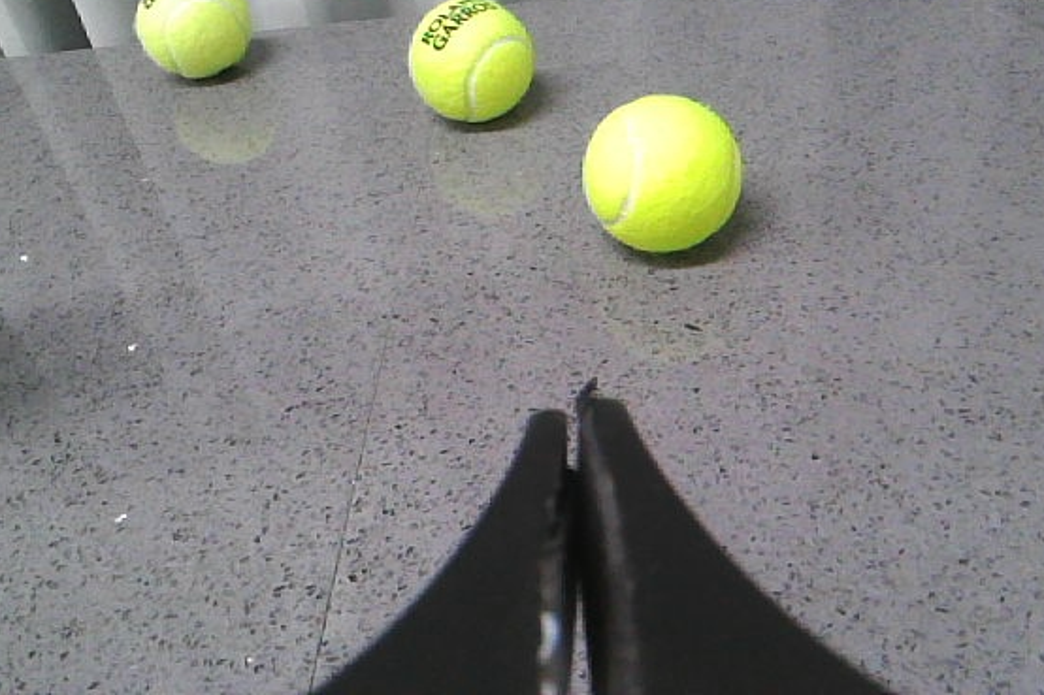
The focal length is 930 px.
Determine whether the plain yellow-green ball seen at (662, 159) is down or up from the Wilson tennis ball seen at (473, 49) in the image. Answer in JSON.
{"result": "down"}
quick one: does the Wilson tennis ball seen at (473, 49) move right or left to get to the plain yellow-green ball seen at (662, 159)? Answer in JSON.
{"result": "right"}
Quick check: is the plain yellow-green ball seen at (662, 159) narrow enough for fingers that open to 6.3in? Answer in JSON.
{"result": true}
